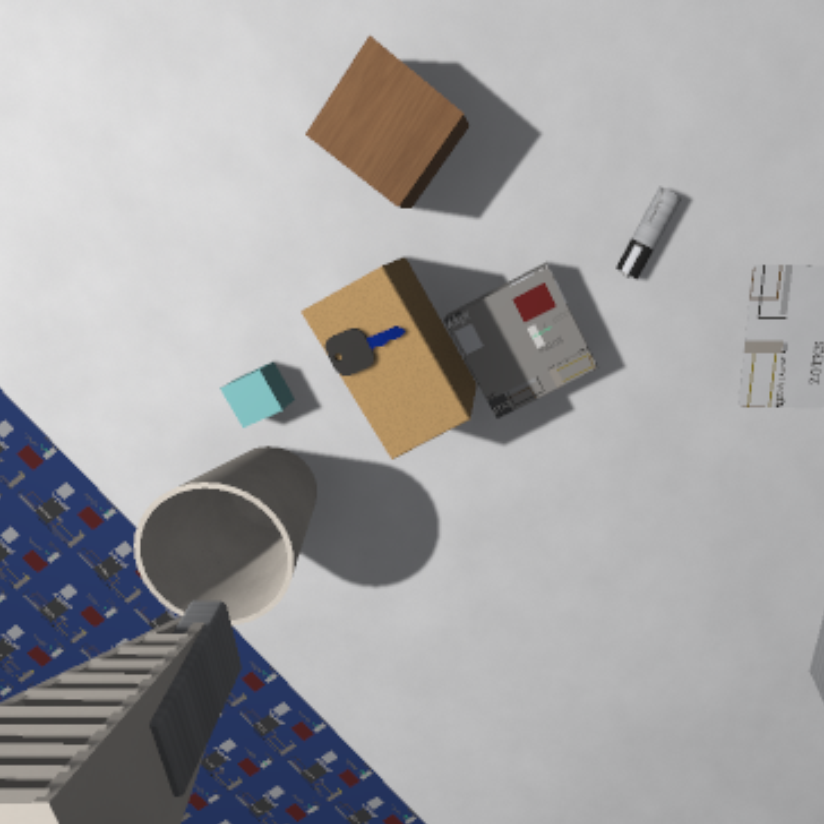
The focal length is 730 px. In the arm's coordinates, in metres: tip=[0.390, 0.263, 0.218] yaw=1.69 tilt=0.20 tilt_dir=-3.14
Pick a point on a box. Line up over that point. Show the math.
Box: at (521, 340)
Going straight down, the gripper lands at: (514, 351)
Gap right in the picture ≈ 0.005 m
Gap up in the picture ≈ 0.005 m
Picture right, in the arm's axes = (cos(yaw), sin(yaw)) = (cos(1.69), sin(1.69)) = (-0.119, 0.993)
Picture up, in the arm's axes = (-sin(yaw), cos(yaw)) = (-0.993, -0.119)
Move = gap right × picture right + gap up × picture up = 0.005 × (-0.119, 0.993) + 0.005 × (-0.993, -0.119) = (-0.006, 0.004) m
Target = tip + move = (0.390, 0.263) + (-0.006, 0.004) = (0.384, 0.267) m
Length of the move = √((-0.006)² + 0.004²) = 0.007 m
Lined up to begin with (within 0.02 m)? 0.007 < 0.02, so yes
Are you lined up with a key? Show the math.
Key: at (358, 349)
Going straight down, the gripper lands at: (514, 351)
Gap right in the picture ≈ -0.075 m
Gap up in the picture ≈ 0.011 m
Picture right, in the arm's axes = (cos(yaw), sin(yaw)) = (cos(1.69), sin(1.69)) = (-0.119, 0.993)
Picture up, in the arm's axes = (-sin(yaw), cos(yaw)) = (-0.993, -0.119)
Move = gap right × picture right + gap up × picture up = -0.075 × (-0.119, 0.993) + 0.011 × (-0.993, -0.119) = (-0.002, -0.076) m
Target = tip + move = (0.390, 0.263) + (-0.002, -0.076) = (0.388, 0.187) m
Length of the move = √((-0.002)² + (-0.076)²) = 0.076 m
Lined up (within 0.02 m)? 0.076 ≥ 0.02, so no
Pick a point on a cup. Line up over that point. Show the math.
Cup: at (229, 535)
Going straight down, the gripper lands at: (514, 351)
Gap right in the picture ≈ -0.173 m
Gap up in the picture ≈ -0.112 m
Picture right, in the arm's axes = (cos(yaw), sin(yaw)) = (cos(1.69), sin(1.69)) = (-0.119, 0.993)
Picture up, in the arm's axes = (-sin(yaw), cos(yaw)) = (-0.993, -0.119)
Move = gap right × picture right + gap up × picture up = -0.173 × (-0.119, 0.993) + (-0.112) × (-0.993, -0.119) = (0.132, -0.158) m
Target = tip + move = (0.390, 0.263) + (0.132, -0.158) = (0.522, 0.105) m
Length of the move = √(0.132² + (-0.158)²) = 0.206 m
Lined up to begin with (within 0.02 m)? 0.206 ≥ 0.02, so no
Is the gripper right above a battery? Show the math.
Battery: at (648, 234)
Going straight down, the gripper lands at: (514, 351)
Gap right in the picture ≈ 0.075 m
Gap up in the picture ≈ 0.064 m
Picture right, in the arm's axes = (cos(yaw), sin(yaw)) = (cos(1.69), sin(1.69)) = (-0.119, 0.993)
Picture up, in the arm's axes = (-sin(yaw), cos(yaw)) = (-0.993, -0.119)
Move = gap right × picture right + gap up × picture up = 0.075 × (-0.119, 0.993) + 0.064 × (-0.993, -0.119) = (-0.072, 0.067) m
Target = tip + move = (0.390, 0.263) + (-0.072, 0.067) = (0.318, 0.330) m
Length of the move = √((-0.072)² + 0.067²) = 0.098 m
Lined up (within 0.02 m)? 0.098 ≥ 0.02, so no
